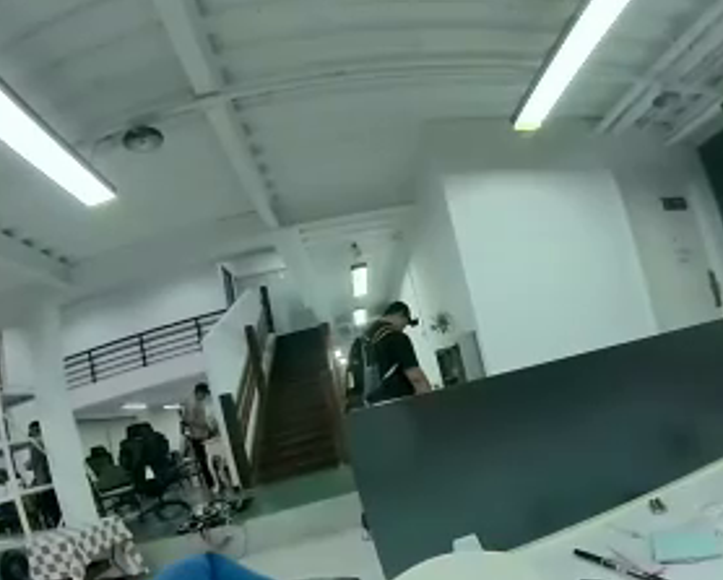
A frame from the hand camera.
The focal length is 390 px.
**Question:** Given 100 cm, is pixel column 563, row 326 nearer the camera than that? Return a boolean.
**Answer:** false

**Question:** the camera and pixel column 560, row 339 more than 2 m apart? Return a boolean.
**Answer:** true

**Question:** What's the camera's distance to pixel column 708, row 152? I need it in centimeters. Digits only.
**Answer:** 283.4

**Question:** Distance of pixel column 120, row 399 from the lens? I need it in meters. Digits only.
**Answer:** 8.389

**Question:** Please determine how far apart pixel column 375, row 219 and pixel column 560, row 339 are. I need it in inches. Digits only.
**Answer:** 85.6

